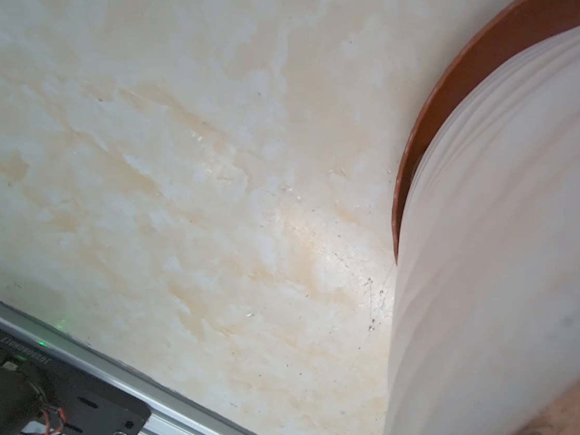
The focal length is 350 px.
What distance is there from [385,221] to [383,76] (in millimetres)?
75

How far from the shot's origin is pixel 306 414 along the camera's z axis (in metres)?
0.296

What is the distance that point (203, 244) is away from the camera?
24.8cm

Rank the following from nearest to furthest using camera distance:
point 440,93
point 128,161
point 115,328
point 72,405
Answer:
1. point 440,93
2. point 128,161
3. point 115,328
4. point 72,405

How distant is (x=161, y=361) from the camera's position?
306 millimetres

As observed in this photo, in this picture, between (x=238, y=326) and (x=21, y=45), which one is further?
(x=238, y=326)

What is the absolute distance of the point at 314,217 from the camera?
0.218 metres

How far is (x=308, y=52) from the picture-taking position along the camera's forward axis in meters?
0.182

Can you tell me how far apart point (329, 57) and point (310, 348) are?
0.186 m

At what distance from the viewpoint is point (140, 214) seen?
9.86 inches

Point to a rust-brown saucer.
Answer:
[523,16]

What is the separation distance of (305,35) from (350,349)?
0.634 feet

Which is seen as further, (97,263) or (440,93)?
(97,263)

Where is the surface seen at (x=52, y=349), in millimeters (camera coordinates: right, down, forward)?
(-179, 100, 328)

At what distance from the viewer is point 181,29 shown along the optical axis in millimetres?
197

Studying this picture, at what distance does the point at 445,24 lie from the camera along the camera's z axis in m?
0.158

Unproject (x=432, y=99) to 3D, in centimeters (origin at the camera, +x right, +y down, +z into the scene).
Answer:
(7.0, -5.4, 16.4)

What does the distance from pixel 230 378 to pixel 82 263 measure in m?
0.130
